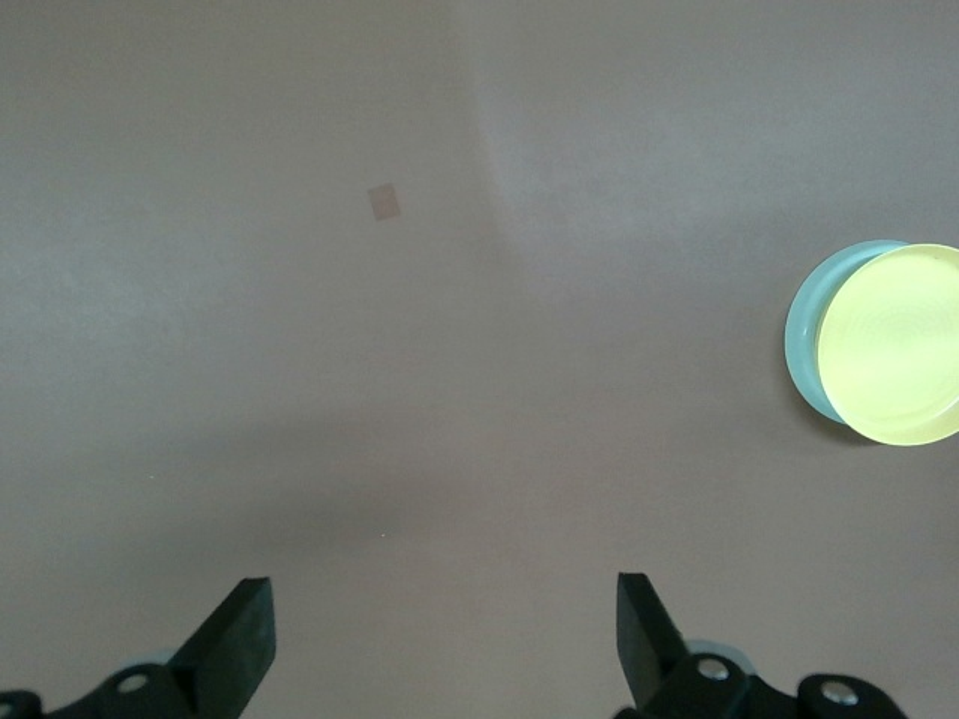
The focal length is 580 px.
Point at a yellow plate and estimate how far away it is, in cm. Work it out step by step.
Pixel: (887, 343)
Edge pixels: (887, 253), (887, 442)
Size in the image = 442 - 253 = 189 px
Real size ≈ 17.6 cm
Distance = focal length × real size / size in the image = 580 × 17.6 / 189 = 54.0 cm
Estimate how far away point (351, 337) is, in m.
0.545
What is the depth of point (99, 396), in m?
0.545
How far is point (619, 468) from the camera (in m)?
0.569
